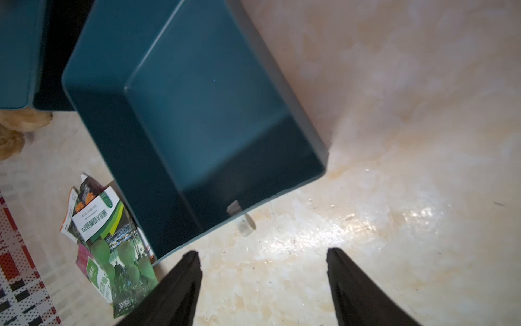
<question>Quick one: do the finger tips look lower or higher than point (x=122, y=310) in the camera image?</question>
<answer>Higher.</answer>
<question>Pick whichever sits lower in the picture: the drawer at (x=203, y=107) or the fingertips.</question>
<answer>The fingertips.</answer>
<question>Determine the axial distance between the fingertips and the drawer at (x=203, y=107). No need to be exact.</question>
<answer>0.14 m.</answer>
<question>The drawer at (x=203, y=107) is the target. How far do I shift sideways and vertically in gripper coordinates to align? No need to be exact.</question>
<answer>0.06 m left, 0.05 m up.</answer>
